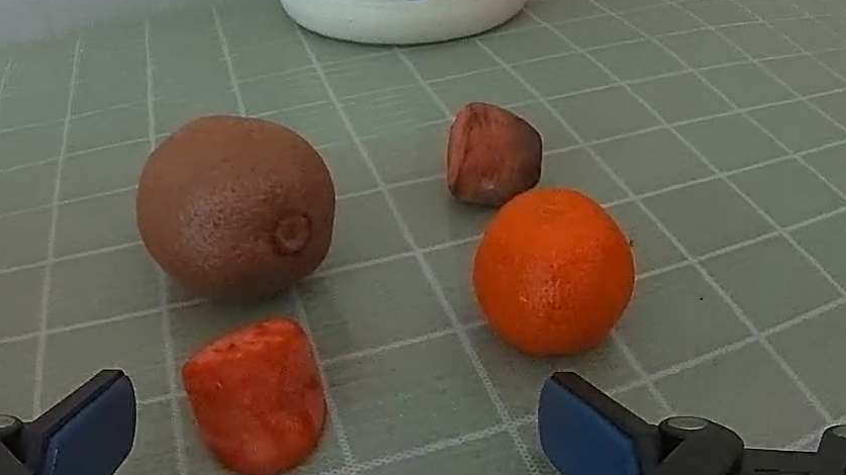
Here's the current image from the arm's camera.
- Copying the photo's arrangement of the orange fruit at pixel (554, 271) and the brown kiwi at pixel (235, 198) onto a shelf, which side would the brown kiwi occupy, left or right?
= left
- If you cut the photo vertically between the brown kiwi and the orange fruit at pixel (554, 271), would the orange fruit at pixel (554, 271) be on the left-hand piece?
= no
